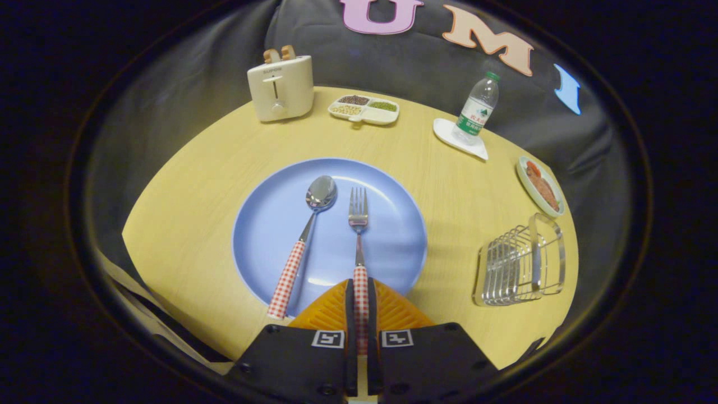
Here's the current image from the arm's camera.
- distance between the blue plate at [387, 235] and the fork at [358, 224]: 4 centimetres
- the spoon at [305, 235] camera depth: 19 centimetres
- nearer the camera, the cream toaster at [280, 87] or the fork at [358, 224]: The fork
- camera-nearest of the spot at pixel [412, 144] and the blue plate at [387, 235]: The blue plate at [387, 235]
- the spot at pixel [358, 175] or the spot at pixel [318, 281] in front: The spot at pixel [318, 281]
